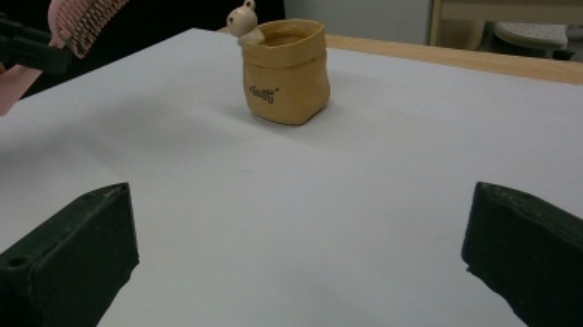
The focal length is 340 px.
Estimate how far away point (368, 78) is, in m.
0.37
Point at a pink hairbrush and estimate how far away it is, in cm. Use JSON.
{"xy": [84, 5], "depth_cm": 28.2}
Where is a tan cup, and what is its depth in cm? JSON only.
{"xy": [286, 72], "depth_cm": 28.2}
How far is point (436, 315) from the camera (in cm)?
16.0
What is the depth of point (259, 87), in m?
0.30
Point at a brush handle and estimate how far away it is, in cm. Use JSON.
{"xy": [2, 92], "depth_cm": 31.2}
